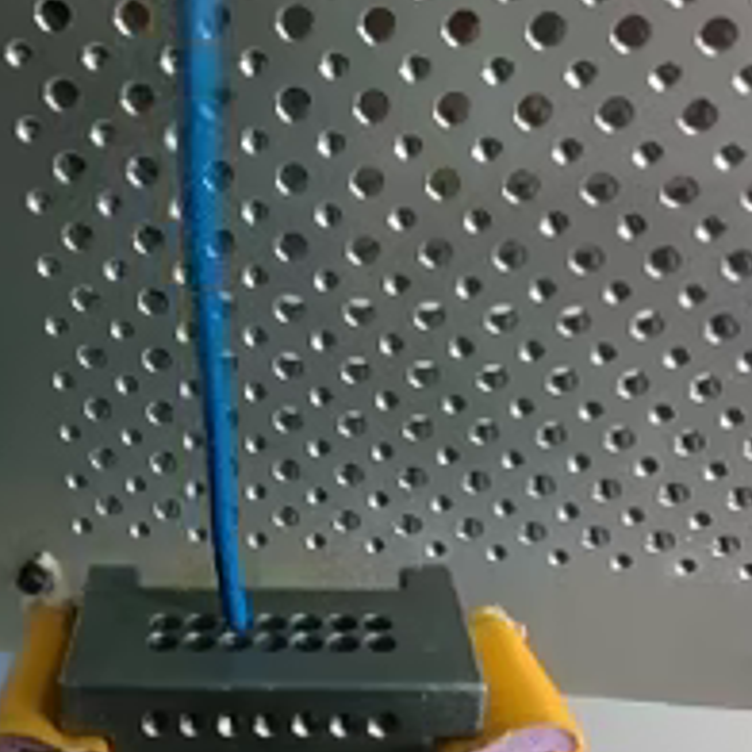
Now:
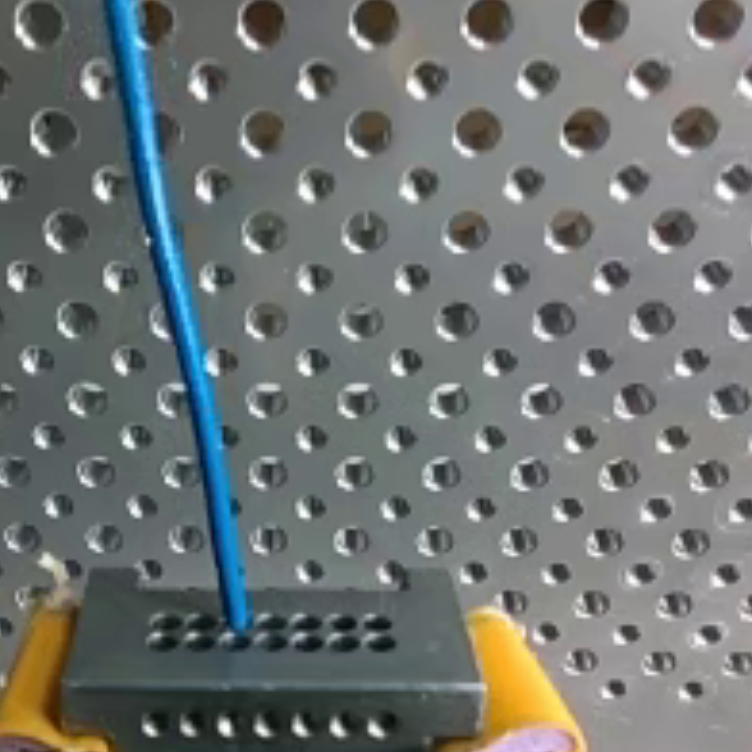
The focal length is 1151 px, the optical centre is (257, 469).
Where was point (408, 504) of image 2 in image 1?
[601, 407]
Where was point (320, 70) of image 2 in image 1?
[581, 63]
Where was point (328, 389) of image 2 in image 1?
[550, 311]
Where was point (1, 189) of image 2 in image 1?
[322, 145]
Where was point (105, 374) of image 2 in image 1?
[377, 291]
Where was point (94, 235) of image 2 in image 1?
[387, 183]
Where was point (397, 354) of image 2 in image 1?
[608, 286]
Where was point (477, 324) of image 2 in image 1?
[677, 263]
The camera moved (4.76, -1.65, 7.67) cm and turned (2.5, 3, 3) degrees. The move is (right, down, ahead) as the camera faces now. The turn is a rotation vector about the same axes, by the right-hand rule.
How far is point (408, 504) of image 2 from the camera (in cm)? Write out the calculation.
Match in image 1: (601, 407)
Lens distortion: small
Without the rotation = (601, 407) rotated by (-2.5, -3, -3) degrees = (533, 442)
Disparity in x = 533 - 408 = 125 px
Pixels from centre = 533 - 257 = 276 px
Depth = (focal length * move right - pixels from centre * move ahead) / disparity = (1151 * 4.76 - 276 * 7.67) / 125 = (5478.76 - 2116.92) / 125 = 3361.84 / 125 = 26.9 cm
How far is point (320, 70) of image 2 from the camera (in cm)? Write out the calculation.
Match in image 1: (581, 63)
Lens distortion: small
Without the rotation = (581, 63) rotated by (-2.5, -3, -3) degrees = (493, 109)
Disparity in x = 493 - 320 = 173 px
Pixels from centre = 493 - 257 = 236 px
Depth = (focal length * move right - pixels from centre * move ahead) / disparity = (1151 * 4.76 - 236 * 7.67) / 173 = (5478.76 - 1810.12) / 173 = 3668.64 / 173 = 21.2 cm
